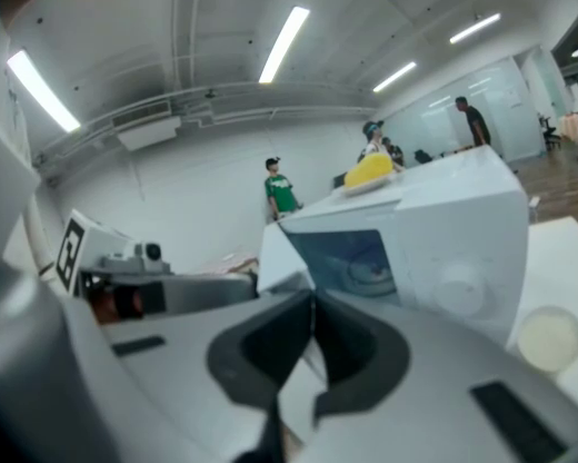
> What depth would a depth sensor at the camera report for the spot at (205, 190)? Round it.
282 cm
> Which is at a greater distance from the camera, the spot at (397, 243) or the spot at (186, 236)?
The spot at (186, 236)
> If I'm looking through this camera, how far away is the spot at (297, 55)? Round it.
225 cm
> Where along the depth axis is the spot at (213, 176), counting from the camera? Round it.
287 cm
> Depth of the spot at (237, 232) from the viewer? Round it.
305 cm
